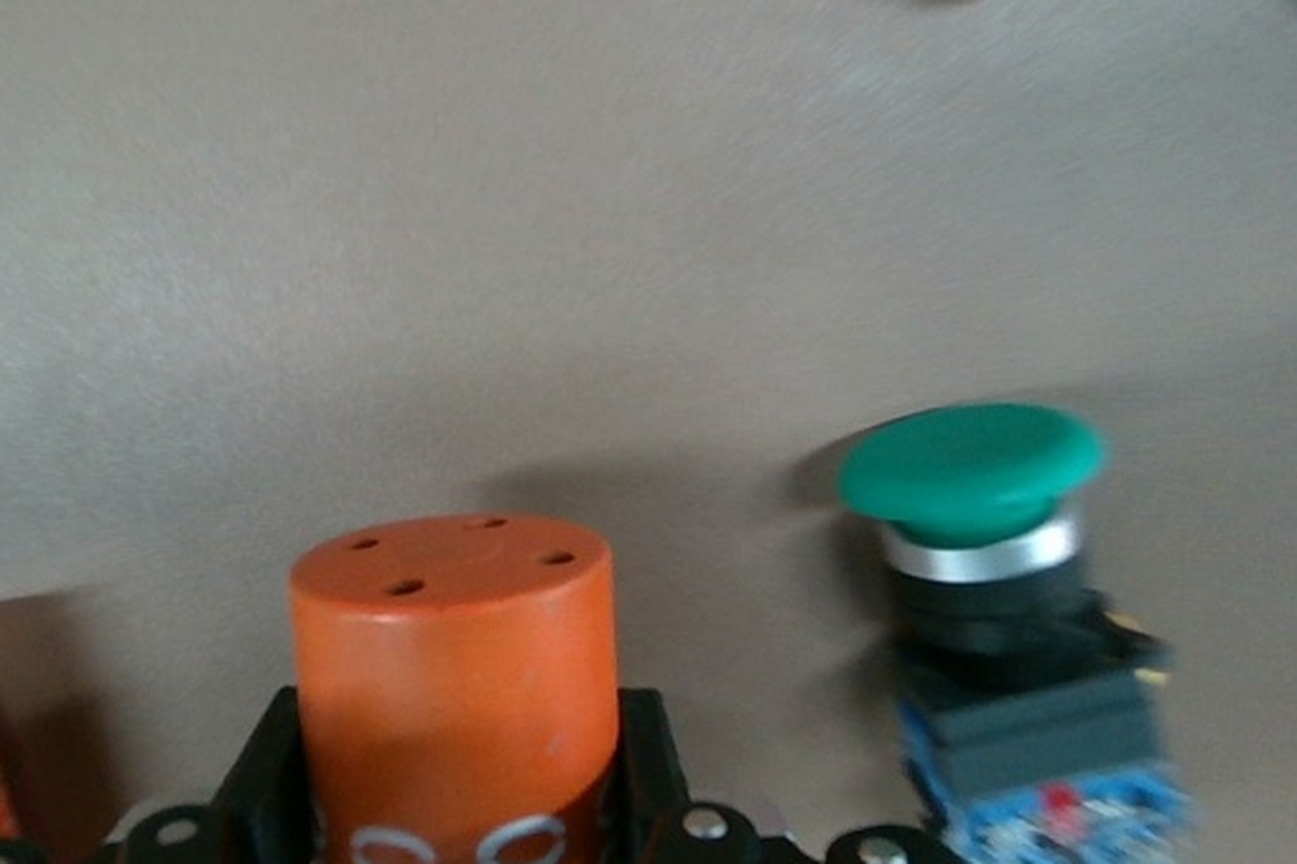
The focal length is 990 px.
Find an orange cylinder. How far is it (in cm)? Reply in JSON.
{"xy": [454, 638], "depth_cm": 11.9}
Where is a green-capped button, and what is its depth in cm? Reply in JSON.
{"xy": [974, 472], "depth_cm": 15.0}
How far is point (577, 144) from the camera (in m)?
0.170
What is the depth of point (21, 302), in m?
0.182
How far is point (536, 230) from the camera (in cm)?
17.2
